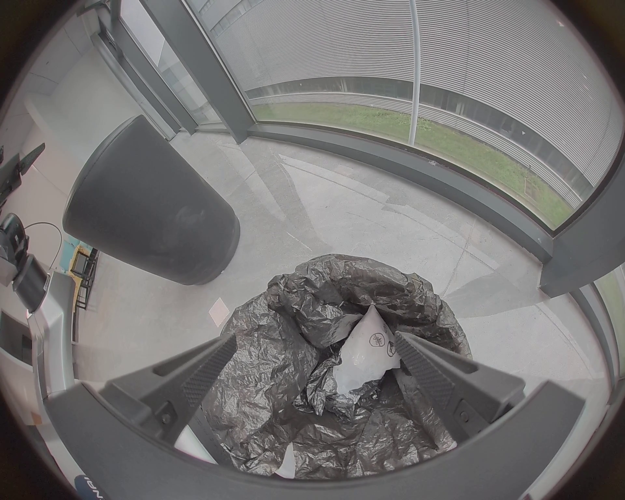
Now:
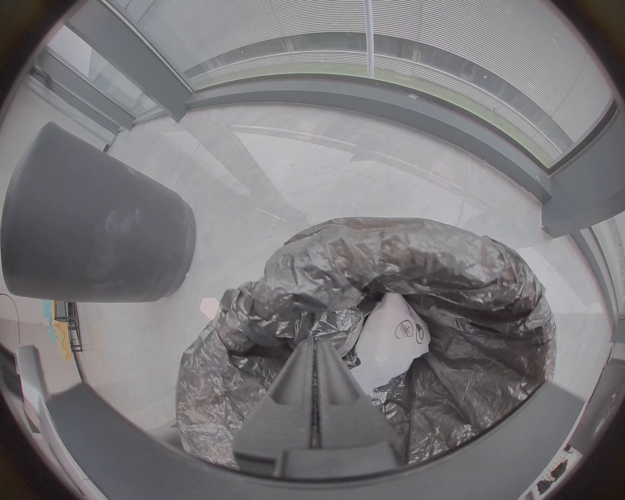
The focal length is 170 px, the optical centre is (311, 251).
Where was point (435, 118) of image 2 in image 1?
[449, 184]
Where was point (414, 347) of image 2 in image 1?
[385, 358]
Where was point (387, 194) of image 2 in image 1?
[395, 243]
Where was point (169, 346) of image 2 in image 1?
[185, 326]
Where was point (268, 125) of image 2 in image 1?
[314, 169]
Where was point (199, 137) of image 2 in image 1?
[256, 164]
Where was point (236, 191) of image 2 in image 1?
[279, 218]
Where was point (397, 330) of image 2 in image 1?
[371, 339]
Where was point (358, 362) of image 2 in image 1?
[340, 362]
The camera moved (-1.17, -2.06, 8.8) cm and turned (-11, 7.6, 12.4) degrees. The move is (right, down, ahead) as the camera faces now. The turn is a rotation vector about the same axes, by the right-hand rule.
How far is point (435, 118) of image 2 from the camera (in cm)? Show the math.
Match in image 1: (449, 184)
Lens distortion: too large to triangulate
Estimated depth ≈ 26.1 cm
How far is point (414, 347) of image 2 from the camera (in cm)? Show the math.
Match in image 1: (385, 358)
Lens distortion: too large to triangulate
Estimated depth ≈ 16.2 cm
